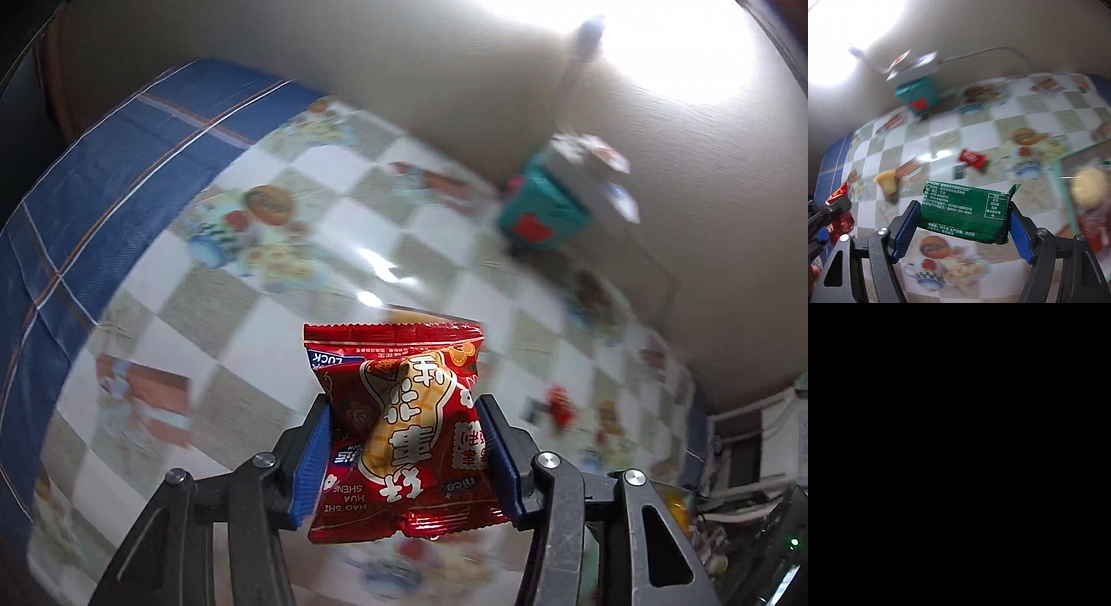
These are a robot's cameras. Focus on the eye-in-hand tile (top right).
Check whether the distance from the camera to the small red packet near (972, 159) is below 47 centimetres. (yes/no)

Yes.

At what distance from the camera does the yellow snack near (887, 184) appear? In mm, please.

232 millimetres.

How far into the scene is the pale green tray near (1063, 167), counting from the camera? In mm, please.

162 millimetres.

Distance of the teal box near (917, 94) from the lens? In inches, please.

11.3 inches.

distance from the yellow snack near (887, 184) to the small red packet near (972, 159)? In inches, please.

6.2 inches.

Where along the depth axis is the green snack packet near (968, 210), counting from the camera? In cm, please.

9.7 centimetres.

